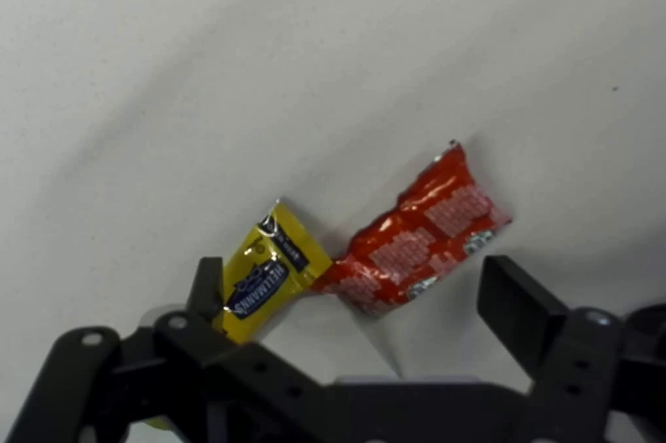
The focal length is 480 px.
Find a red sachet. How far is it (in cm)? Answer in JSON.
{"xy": [443, 221], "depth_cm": 15.1}
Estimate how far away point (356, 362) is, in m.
0.18
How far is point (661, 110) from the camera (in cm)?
14.5
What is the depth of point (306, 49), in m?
0.14
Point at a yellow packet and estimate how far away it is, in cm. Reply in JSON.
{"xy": [275, 267], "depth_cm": 16.3}
